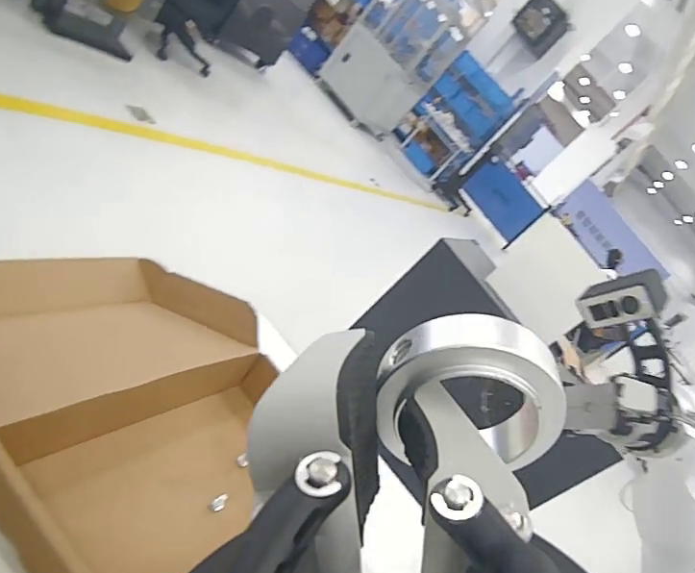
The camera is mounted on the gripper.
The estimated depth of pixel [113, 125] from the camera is 2.36 m.
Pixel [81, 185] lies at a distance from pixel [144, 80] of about 1.27 m.
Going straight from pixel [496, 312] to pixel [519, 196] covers 5.43 m.
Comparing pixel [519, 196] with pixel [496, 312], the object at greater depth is pixel [519, 196].
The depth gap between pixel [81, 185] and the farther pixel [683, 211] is 4.83 m.
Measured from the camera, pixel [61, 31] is 2.58 m away.
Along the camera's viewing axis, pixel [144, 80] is 2.92 m out.
